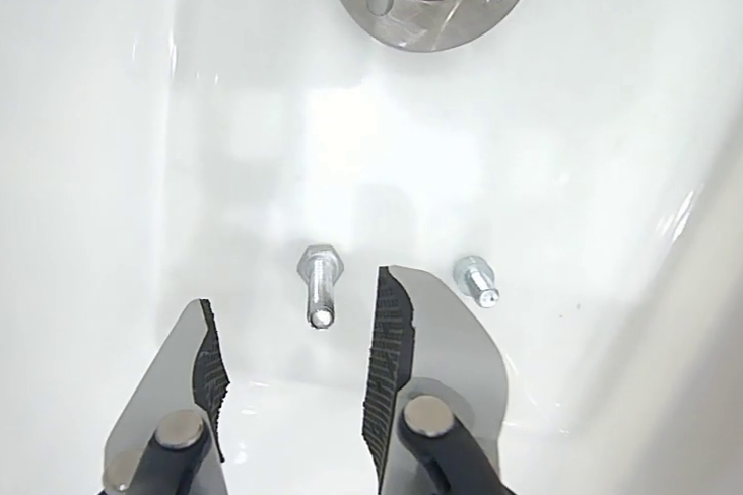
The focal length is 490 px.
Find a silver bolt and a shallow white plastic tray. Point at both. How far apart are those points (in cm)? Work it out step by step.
Silver bolt: pixel (322, 267), depth ≈ 16.2 cm
Shallow white plastic tray: pixel (723, 162), depth ≈ 14.9 cm
Gap in the image plane ≈ 13.3 cm
Depth gap = 16.2 - 14.9 = 1.3 cm
Distance = sqrt(gap in the image plane^2 + depth gap^2) = sqrt(13.3^2 + 1.3^2) = 13.4 cm
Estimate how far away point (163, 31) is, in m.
0.136
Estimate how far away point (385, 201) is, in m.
0.157
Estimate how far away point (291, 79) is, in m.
0.141
